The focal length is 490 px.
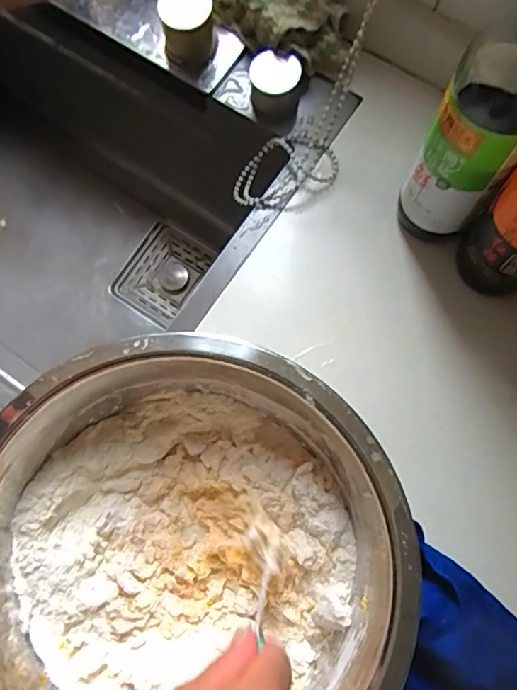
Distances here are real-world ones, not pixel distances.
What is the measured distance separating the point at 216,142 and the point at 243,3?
0.379ft

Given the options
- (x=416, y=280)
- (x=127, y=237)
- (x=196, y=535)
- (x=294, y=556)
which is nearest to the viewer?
(x=294, y=556)

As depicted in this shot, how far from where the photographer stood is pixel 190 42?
19.21 inches

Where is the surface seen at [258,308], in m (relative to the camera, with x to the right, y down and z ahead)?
(-0.001, -0.029, 0.435)

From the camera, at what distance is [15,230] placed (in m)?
0.698

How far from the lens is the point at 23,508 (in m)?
0.311

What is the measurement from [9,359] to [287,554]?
486 millimetres

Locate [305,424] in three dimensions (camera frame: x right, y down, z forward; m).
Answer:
(0.031, 0.055, 0.323)

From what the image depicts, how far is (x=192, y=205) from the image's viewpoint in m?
0.697

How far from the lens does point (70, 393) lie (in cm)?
29.8

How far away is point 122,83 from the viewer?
0.578 metres

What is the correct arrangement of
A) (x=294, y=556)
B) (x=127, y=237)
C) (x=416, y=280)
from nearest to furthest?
(x=294, y=556) < (x=416, y=280) < (x=127, y=237)

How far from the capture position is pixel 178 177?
0.689 meters

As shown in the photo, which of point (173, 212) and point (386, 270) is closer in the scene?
point (386, 270)

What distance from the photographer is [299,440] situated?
34.9cm

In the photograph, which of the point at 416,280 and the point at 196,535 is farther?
the point at 416,280

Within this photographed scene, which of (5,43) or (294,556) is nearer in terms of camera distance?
(294,556)

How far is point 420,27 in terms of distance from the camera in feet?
1.541

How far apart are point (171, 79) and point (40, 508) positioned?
1.385ft

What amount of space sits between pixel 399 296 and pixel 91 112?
0.510 meters

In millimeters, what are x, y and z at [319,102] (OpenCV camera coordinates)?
(56, -226, 502)

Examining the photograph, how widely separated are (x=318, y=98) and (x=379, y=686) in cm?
49.0

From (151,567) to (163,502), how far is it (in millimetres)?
49
